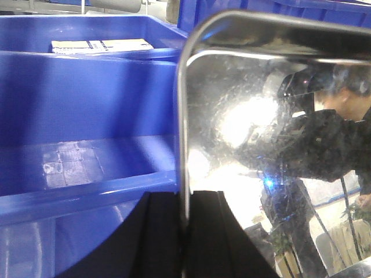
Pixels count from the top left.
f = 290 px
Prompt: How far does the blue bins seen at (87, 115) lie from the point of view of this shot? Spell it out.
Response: twenty-one inches

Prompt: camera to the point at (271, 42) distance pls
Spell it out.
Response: six inches

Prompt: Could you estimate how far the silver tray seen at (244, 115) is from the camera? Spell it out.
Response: six inches

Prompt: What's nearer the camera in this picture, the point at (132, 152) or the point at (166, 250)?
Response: the point at (166, 250)

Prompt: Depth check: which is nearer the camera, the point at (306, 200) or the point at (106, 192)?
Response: the point at (306, 200)

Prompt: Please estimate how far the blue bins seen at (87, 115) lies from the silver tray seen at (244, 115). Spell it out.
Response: sixteen inches

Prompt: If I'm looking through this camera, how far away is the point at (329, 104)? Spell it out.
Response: seven inches

